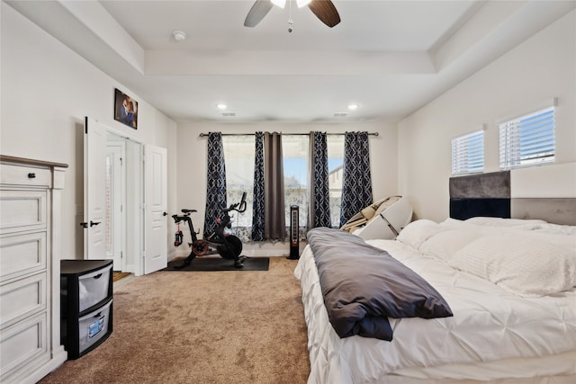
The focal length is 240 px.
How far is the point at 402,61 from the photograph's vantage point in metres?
2.70

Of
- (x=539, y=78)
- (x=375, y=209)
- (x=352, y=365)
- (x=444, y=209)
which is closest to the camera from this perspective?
(x=352, y=365)

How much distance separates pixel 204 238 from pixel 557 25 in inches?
192

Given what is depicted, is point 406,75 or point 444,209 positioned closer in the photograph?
point 406,75

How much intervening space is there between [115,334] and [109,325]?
0.09m

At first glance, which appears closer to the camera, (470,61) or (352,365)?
(352,365)

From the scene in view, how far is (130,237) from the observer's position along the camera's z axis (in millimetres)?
3596

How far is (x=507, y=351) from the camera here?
1.10m

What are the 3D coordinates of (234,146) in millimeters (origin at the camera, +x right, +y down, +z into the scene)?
(-1032, -884, 4582)

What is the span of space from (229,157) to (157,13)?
103 inches

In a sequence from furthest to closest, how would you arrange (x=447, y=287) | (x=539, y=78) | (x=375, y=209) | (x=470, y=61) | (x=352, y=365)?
(x=375, y=209) > (x=470, y=61) > (x=539, y=78) > (x=447, y=287) > (x=352, y=365)

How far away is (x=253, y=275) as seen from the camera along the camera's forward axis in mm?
3445

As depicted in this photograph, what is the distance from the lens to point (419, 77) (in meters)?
2.77

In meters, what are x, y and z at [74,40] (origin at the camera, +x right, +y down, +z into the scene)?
(-1.91, -1.35, 2.13)

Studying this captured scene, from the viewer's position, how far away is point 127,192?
3.57 metres

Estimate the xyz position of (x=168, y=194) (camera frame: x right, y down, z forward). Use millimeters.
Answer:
(-2172, 49, 4332)

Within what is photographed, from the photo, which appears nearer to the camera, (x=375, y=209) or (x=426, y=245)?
(x=426, y=245)

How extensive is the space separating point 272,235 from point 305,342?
265cm

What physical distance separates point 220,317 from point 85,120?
238 cm

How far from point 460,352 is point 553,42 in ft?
7.87

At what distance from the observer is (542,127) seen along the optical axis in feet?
6.38

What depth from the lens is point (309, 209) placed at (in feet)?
14.8

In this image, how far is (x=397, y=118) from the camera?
4.33 metres
